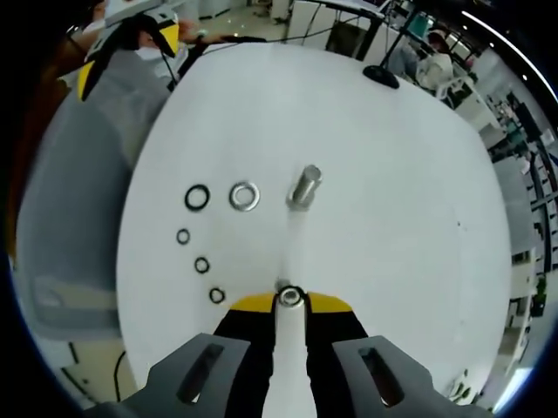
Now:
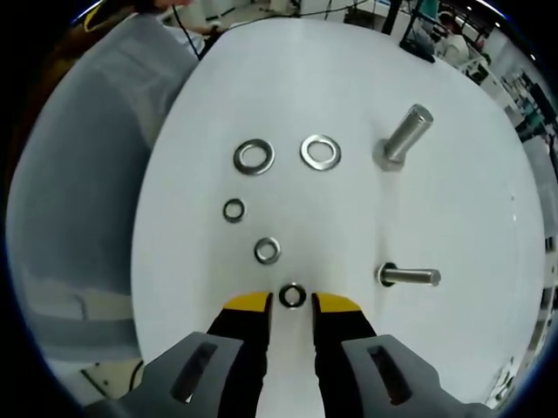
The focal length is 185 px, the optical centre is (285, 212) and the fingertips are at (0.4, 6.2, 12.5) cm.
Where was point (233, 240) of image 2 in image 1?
[182, 257]
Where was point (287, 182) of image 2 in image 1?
[219, 218]
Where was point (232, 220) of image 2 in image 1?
[182, 243]
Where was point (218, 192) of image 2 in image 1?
[174, 221]
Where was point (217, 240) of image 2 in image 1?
[173, 256]
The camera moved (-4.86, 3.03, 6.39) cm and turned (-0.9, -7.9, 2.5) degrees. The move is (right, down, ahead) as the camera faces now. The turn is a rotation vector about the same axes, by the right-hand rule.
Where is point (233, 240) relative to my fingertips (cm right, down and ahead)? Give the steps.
Same point in image 1: (182, 257)
Lens distortion: too large to triangulate
Depth ≈ 13.3 cm
Right of the camera ≈ -3.9 cm
Down from the camera ≈ 2.1 cm
From the fingertips = (right, down, depth) - fingertips = (-3.9, 2.1, 13.3) - (0.4, 6.2, 12.5) = (-4.3, -4.1, 0.8) cm
If I closed now, would that point be between the fingertips? no
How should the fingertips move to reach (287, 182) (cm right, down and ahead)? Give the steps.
Same point in image 1: (219, 218)
Lens distortion: too large to triangulate
Depth ≈ 14.4 cm
Right of the camera = (x - centre x) · depth / focal length = (287 - 285) · 14.4 / 185 = 0.2 cm
Down from the camera = (y - centre y) · depth / focal length = (182 - 212) · 14.4 / 185 = -2.3 cm
From the fingertips = (right, down, depth) - fingertips = (0.2, -2.3, 14.4) - (0.4, 6.2, 12.5) = (-0.2, -8.5, 1.9) cm
If I closed now, would that point be between the fingertips? no
